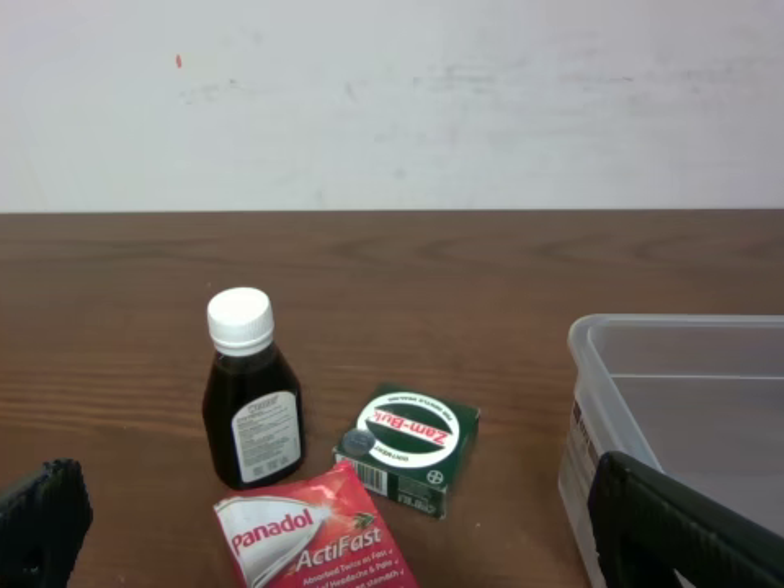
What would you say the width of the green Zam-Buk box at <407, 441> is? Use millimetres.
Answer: Approximately 61mm.
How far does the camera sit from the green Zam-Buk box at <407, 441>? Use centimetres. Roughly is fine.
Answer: Approximately 28cm.
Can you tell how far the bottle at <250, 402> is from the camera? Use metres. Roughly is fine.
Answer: Approximately 0.26m.
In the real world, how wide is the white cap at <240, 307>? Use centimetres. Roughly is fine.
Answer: Approximately 3cm.
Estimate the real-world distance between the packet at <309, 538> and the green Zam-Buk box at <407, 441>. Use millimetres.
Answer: Approximately 80mm.
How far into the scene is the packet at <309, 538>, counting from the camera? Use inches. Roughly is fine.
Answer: Approximately 9in.
